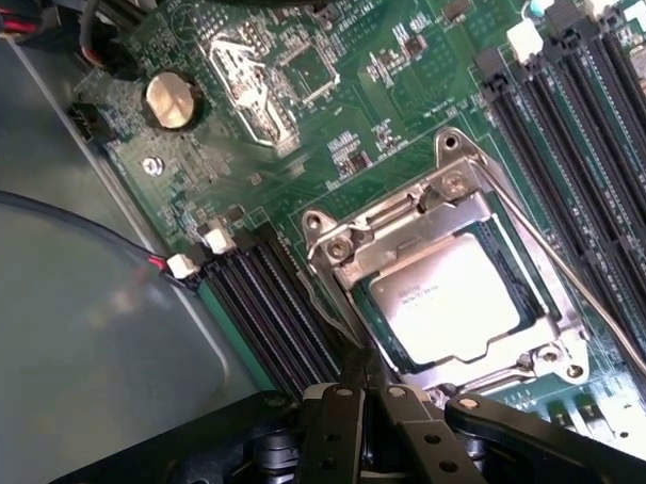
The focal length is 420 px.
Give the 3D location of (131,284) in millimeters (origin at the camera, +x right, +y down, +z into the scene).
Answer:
(-72, 16, 159)

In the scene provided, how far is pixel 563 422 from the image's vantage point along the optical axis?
0.157 m

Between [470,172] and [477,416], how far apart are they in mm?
78

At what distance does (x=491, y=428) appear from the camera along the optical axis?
9.2 centimetres

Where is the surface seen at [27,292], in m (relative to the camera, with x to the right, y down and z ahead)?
(-0.087, 0.015, 0.123)

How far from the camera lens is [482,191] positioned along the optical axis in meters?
0.138

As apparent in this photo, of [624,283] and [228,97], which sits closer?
[624,283]

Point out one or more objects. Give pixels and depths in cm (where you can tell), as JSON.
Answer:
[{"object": "metal load plate", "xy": [355, 247], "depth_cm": 15.5}, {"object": "CPU socket", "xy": [456, 294], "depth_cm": 14.7}, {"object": "thin retention lever wire", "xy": [584, 290]}]

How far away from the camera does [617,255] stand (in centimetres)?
13.4

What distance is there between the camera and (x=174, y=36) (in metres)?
0.157

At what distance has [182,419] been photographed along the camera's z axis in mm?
148

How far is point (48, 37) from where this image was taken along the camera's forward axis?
0.137 metres

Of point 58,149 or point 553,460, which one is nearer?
point 553,460

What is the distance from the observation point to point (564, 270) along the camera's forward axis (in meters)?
0.141

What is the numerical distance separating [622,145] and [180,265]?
6.08 inches

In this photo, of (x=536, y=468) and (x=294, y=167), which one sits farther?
(x=294, y=167)

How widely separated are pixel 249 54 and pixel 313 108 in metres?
0.030

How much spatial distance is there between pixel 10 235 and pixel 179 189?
6.1 cm
